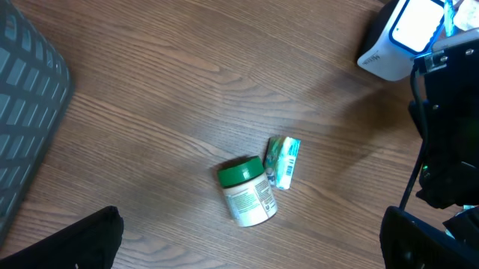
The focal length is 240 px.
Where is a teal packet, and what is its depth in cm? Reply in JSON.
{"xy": [283, 146], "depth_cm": 35.5}
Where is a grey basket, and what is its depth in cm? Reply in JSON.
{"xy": [35, 81], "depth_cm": 25.3}
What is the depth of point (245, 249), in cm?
38.1
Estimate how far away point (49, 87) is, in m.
0.279
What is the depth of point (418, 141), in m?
0.457
